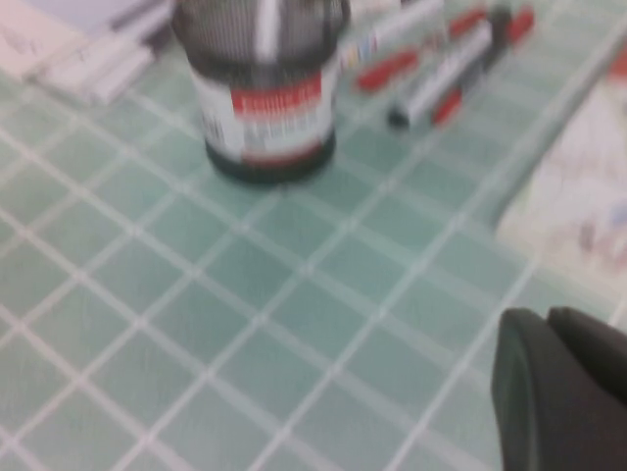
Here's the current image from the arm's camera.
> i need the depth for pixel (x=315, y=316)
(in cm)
31.9 cm.
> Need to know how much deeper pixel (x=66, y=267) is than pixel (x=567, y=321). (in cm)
23.8 cm.
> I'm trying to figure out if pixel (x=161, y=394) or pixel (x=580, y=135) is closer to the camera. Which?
Pixel (x=161, y=394).
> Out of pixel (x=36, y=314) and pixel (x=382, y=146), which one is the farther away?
Pixel (x=382, y=146).
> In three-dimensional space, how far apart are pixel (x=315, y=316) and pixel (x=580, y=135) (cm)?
20.3 cm.
